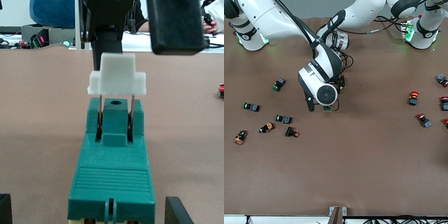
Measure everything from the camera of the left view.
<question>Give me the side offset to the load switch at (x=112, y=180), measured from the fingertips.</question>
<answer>Roughly 1.5 centimeters to the right for the load switch at (x=112, y=180).</answer>
